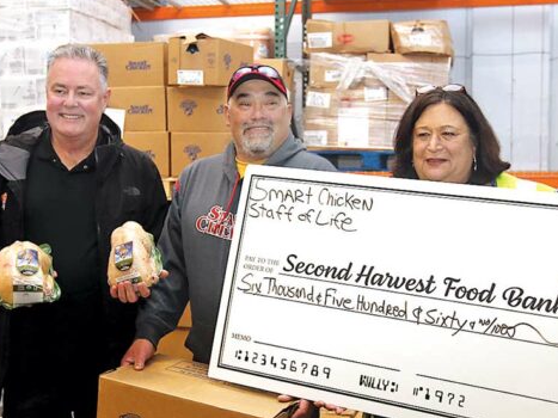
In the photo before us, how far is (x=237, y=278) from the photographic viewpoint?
165 centimetres

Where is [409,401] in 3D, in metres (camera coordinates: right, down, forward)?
(0.32, 0.47, 1.42)

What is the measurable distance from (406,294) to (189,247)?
2.69ft

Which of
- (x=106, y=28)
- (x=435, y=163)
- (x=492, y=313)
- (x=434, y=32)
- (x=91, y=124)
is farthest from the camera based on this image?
(x=106, y=28)

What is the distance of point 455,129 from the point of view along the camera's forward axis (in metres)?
1.71

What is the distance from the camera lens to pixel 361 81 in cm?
420

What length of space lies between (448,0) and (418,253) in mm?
4823

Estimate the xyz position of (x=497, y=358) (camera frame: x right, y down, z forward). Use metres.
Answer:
(0.51, 0.35, 1.37)

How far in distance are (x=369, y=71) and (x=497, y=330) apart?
3054 mm

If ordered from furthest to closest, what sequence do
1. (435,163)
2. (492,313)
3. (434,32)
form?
1. (434,32)
2. (435,163)
3. (492,313)

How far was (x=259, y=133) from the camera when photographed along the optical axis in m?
2.08

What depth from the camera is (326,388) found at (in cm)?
150

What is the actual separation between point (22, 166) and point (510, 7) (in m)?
5.24

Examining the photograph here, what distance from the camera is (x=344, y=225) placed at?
1565 millimetres

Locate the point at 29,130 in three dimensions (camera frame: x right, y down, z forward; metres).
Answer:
(-0.90, -0.28, 2.22)

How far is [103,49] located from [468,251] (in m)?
3.45

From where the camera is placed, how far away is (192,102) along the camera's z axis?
13.1 feet

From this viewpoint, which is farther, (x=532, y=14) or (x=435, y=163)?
(x=532, y=14)

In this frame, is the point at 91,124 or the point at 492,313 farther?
the point at 91,124

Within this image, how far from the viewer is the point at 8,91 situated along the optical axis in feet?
14.9

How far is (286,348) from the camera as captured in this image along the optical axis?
1.55 meters

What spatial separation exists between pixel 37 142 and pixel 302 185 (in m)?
1.04

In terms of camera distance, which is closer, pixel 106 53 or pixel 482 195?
pixel 482 195
